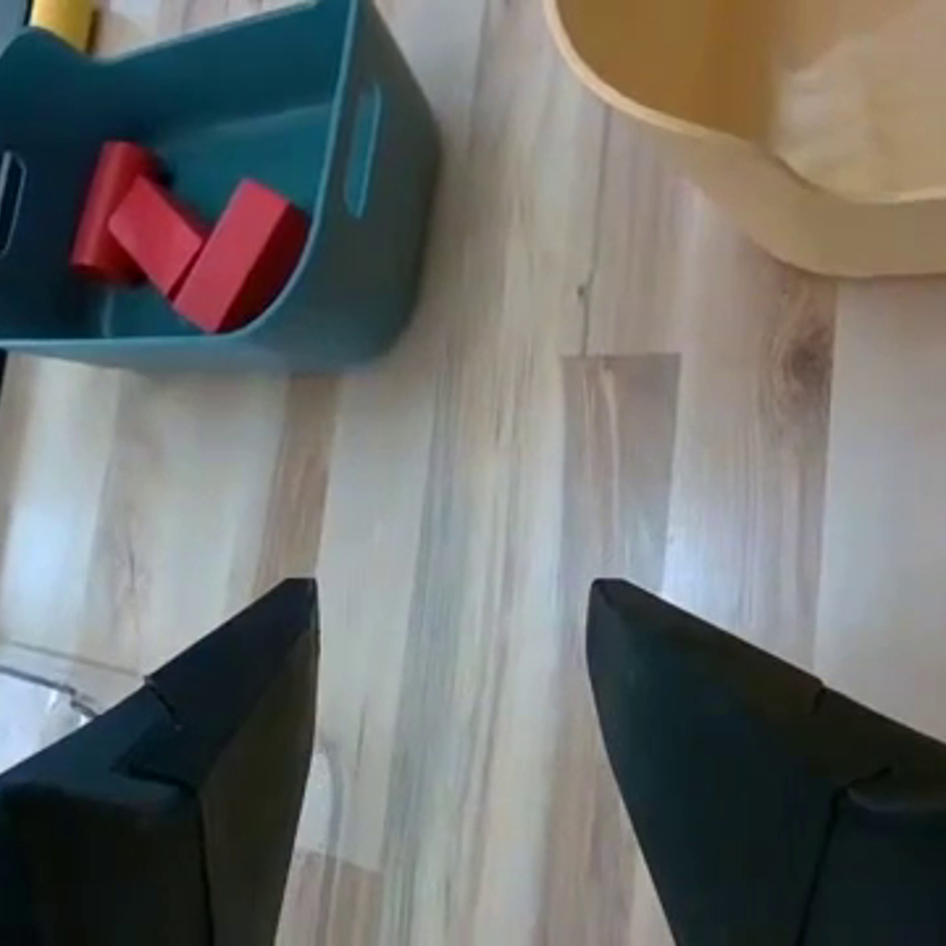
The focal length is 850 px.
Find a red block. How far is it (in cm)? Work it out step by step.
Location: (153, 227)
Opposite edges: (132, 258), (184, 210)
Apparent span = √((184 - 132)² + (258 - 210)²) = 71 px
Physical span ≈ 3.2 cm
Distance = focal length · physical span / apparent span = 850 · 3.2 / 71 = 38.3 cm
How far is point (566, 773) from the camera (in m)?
0.268
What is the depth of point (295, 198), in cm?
36.8
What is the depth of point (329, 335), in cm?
29.1
